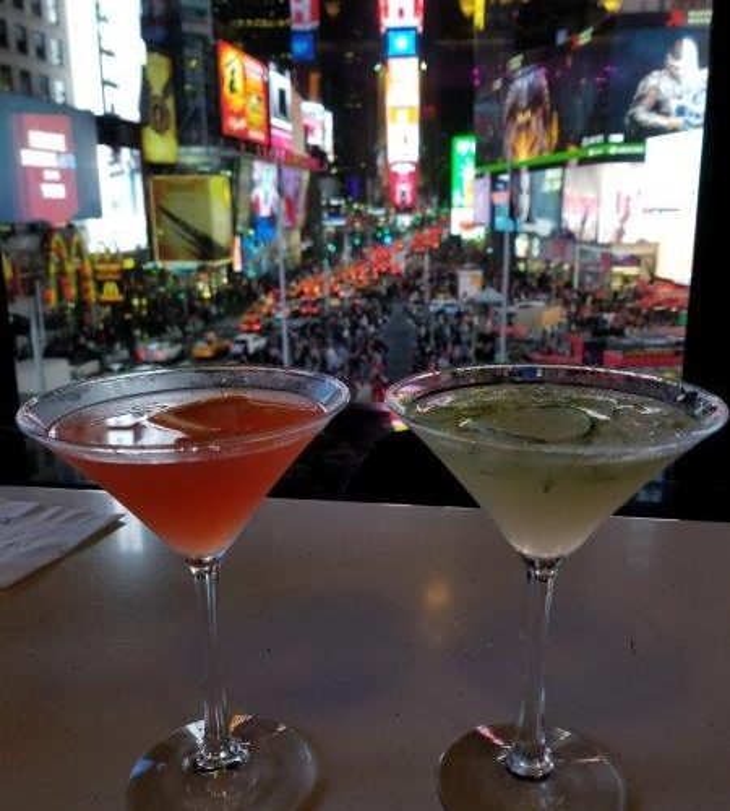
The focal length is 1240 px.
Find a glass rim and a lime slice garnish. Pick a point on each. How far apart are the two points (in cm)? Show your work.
Glass rim: at (190, 446), depth ≈ 38.9 cm
Lime slice garnish: at (534, 424), depth ≈ 41.0 cm
Difference in the image plane ≈ 11.1 cm
Depth difference = 41.0 - 38.9 = 2.1 cm
Total distance = √(difference in the image plane² + depth difference²) = √(11.1² + 2.1²) = 11.3 cm
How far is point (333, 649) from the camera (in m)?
0.49
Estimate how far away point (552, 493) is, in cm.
39.5
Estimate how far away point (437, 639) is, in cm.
49.9
